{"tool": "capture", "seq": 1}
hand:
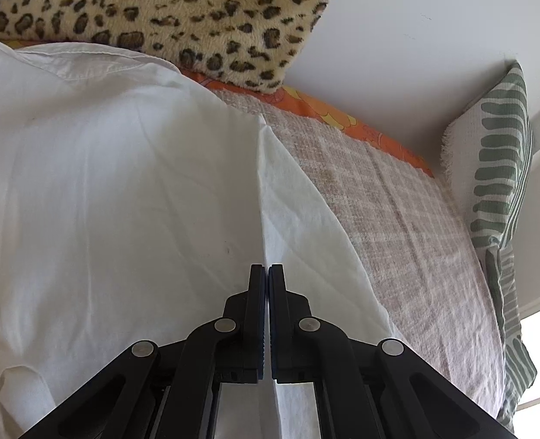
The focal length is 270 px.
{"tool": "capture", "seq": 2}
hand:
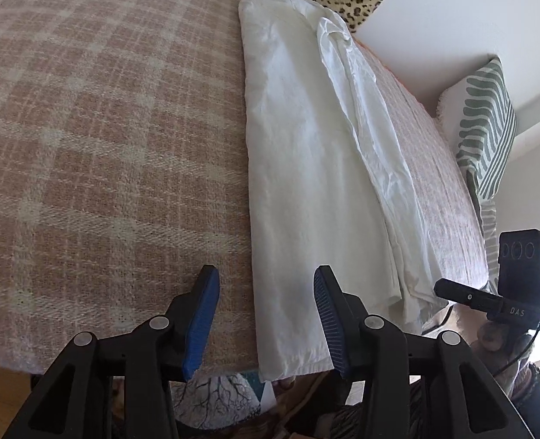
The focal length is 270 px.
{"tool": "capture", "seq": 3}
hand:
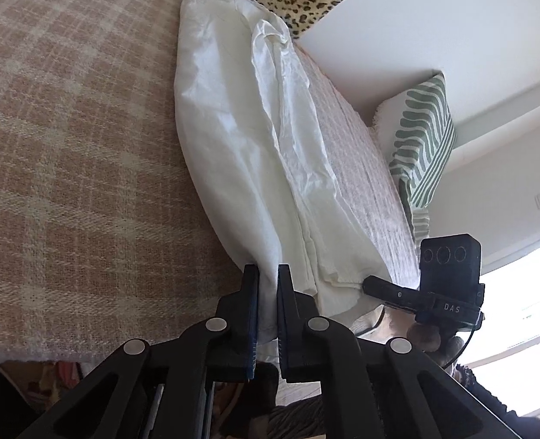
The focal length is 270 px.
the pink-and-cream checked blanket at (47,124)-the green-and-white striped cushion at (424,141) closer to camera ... the pink-and-cream checked blanket
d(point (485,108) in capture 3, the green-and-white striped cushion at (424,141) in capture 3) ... 27.7 inches
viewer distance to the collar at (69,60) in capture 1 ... 5.1 inches
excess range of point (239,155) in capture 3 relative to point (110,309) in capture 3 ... 2.5 inches
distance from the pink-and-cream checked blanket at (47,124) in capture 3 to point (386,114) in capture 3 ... 41.7 inches
